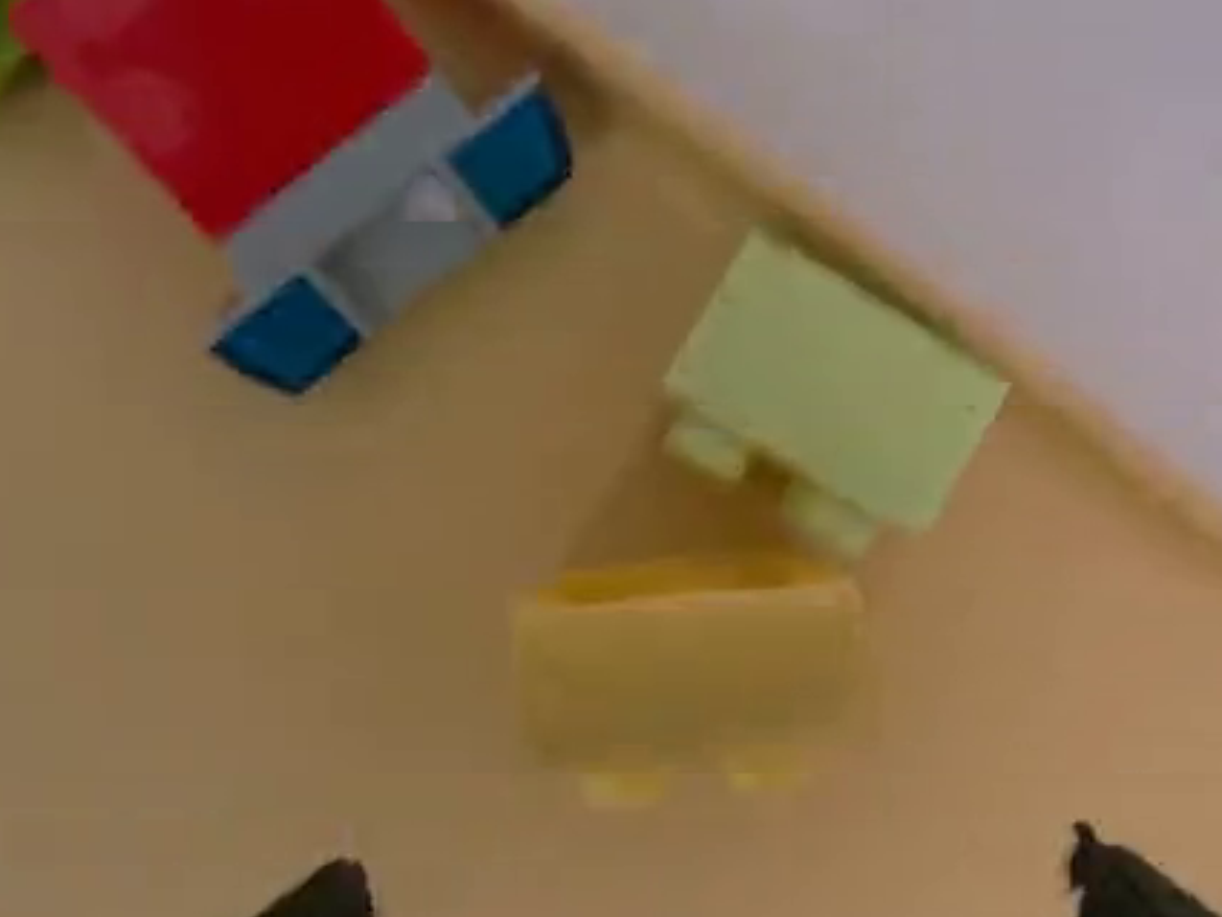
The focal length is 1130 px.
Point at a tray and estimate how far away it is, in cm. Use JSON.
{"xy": [145, 628], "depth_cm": 14.6}
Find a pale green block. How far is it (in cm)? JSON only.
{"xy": [797, 360], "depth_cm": 11.8}
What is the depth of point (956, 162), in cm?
15.3
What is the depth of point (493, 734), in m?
0.149
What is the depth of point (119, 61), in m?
0.117
